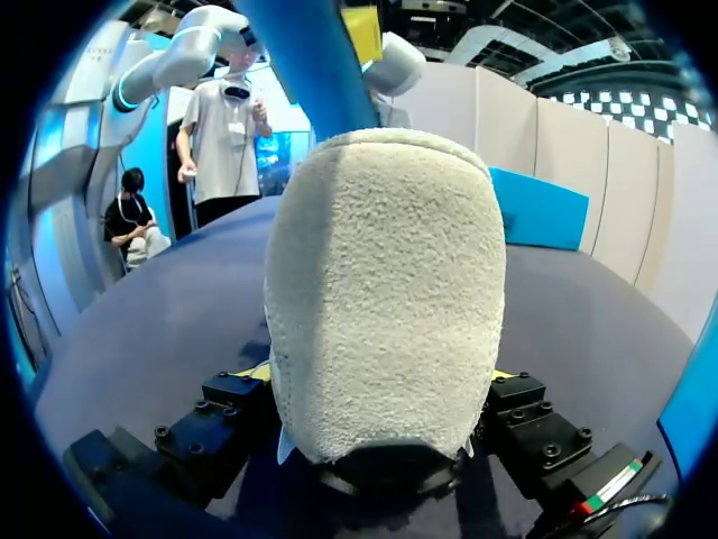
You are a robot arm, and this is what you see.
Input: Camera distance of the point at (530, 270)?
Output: The depth is 11.9 in.
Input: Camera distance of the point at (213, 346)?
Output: The depth is 5.8 in.
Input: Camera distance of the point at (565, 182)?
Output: The depth is 61.5 in.
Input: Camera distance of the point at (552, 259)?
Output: The depth is 13.9 in.
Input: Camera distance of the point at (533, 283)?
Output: The depth is 10.4 in.
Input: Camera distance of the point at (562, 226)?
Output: The depth is 15.6 in.
